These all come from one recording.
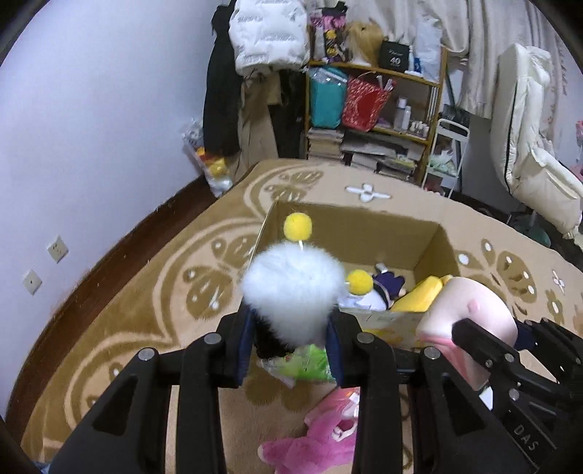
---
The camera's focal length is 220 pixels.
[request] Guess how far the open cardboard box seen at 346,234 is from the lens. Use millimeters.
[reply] about 318mm
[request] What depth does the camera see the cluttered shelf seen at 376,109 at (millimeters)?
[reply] about 900mm
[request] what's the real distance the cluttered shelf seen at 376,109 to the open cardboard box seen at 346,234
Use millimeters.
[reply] about 916mm
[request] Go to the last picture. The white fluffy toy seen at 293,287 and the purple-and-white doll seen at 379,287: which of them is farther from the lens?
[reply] the purple-and-white doll
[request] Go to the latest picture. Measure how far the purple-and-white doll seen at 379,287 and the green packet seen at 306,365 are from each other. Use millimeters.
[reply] about 134mm
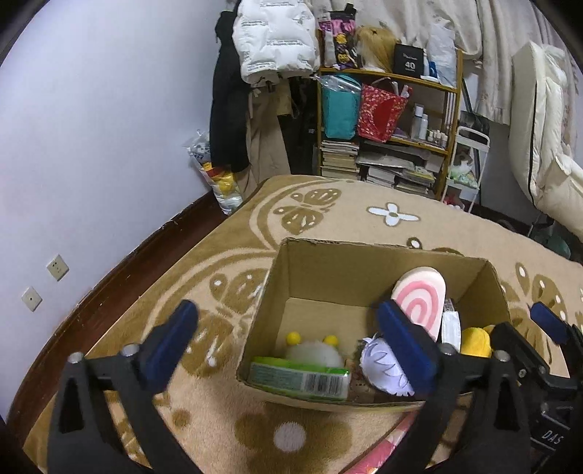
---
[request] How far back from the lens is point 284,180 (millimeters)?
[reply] about 624mm
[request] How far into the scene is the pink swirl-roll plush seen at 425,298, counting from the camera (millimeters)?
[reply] about 168mm
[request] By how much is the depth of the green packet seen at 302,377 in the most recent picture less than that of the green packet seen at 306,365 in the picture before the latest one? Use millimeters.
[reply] 82mm
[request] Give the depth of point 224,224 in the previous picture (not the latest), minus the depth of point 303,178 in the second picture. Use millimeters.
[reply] -164mm
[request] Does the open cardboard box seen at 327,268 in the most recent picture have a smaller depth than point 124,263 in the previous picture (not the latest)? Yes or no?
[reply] yes
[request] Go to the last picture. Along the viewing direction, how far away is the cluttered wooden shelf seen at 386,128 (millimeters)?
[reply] about 870mm
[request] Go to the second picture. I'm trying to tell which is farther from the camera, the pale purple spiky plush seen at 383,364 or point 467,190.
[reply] point 467,190
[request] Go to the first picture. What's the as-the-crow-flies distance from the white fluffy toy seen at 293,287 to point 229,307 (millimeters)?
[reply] about 246mm
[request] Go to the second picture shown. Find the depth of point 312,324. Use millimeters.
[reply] about 264mm
